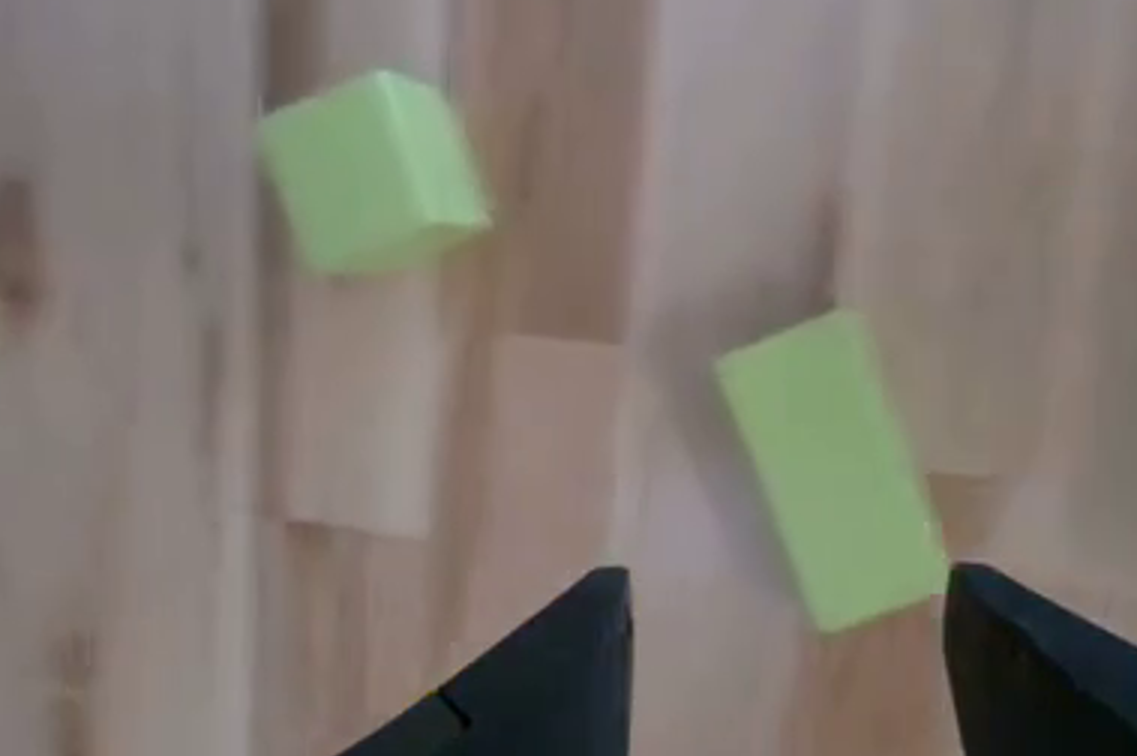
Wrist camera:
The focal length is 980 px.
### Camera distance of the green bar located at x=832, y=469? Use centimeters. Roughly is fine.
~20 cm

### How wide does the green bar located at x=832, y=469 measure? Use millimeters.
~31 mm

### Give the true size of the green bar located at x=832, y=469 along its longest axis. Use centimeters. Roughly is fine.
~6 cm

